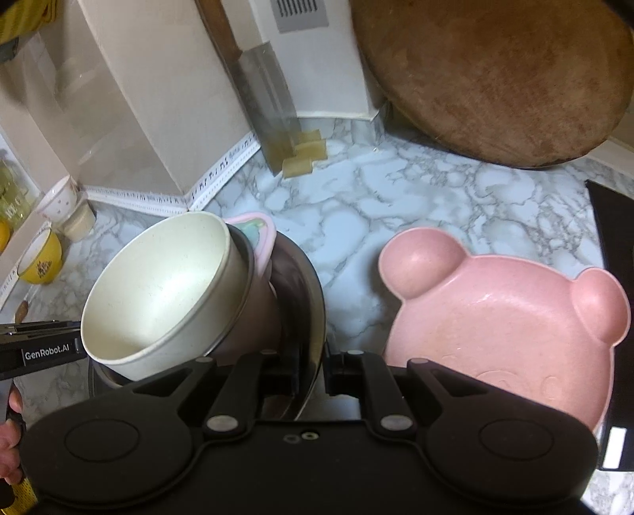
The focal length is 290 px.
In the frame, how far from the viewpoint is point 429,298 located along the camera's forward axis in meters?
0.218

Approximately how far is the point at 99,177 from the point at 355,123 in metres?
0.459

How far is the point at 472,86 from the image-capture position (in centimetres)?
27.6

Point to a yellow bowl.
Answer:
(41, 257)

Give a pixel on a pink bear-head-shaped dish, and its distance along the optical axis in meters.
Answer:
[503,329], 0.199 meters

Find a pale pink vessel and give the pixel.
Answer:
(257, 237)

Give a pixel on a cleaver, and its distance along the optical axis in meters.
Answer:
(265, 106), 0.369 meters

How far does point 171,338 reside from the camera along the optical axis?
104mm

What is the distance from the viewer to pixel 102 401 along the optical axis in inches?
2.12

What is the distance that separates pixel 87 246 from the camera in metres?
0.480

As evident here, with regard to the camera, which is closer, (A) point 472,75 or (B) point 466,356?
(B) point 466,356

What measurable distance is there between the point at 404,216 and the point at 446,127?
0.516ft

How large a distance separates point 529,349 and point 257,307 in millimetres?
212

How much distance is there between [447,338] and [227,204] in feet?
1.026

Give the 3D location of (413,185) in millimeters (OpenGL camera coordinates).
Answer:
(132, 111, -360)

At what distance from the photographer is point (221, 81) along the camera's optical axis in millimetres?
312

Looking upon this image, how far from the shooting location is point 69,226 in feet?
1.530

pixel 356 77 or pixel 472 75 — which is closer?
pixel 472 75

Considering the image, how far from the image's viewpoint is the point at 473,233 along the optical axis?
295 millimetres

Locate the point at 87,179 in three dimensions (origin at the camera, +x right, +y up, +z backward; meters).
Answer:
(-0.467, 0.189, -0.460)

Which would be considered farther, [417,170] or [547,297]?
[417,170]
